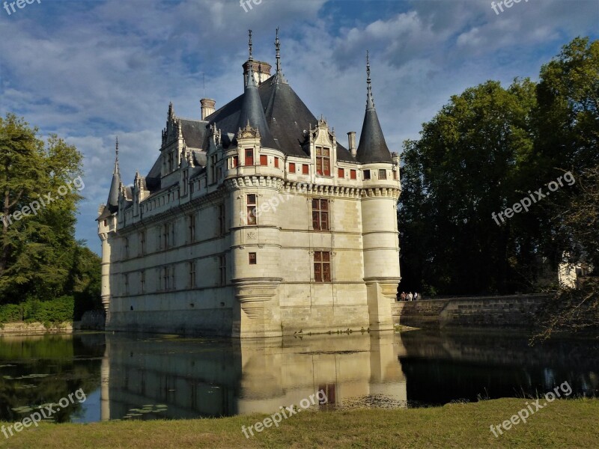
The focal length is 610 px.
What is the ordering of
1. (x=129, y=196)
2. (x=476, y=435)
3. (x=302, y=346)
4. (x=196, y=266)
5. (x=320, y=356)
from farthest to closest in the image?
(x=129, y=196), (x=196, y=266), (x=302, y=346), (x=320, y=356), (x=476, y=435)

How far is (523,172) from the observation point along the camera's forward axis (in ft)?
97.8

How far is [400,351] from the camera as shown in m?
21.2

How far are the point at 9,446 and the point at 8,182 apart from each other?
36486mm

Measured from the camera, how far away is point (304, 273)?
30.9 m

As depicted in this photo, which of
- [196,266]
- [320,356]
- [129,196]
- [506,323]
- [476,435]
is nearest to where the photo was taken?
[476,435]

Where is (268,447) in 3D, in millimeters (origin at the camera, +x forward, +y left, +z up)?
(7730, 393, -2830)

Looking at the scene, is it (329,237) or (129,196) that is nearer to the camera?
(329,237)

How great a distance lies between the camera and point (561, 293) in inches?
467

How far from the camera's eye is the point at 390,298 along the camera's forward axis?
32.8 metres

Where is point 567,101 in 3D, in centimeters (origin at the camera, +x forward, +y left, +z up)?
(2945, -1291, 594)

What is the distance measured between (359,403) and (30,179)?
3668 centimetres

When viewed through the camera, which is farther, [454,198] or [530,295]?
[454,198]

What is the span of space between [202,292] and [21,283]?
16564 mm

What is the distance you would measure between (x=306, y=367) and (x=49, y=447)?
973 centimetres

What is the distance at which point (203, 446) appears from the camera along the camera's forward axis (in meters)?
7.80

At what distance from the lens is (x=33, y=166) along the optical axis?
41.7 metres

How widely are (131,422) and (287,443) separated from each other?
9.25 ft

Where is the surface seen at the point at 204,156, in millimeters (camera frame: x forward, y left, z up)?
(35781, 5595, 3971)

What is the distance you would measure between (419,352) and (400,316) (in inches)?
561

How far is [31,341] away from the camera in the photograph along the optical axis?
33.9 meters

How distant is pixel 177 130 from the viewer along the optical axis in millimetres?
37594

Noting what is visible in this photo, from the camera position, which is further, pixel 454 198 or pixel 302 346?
pixel 454 198
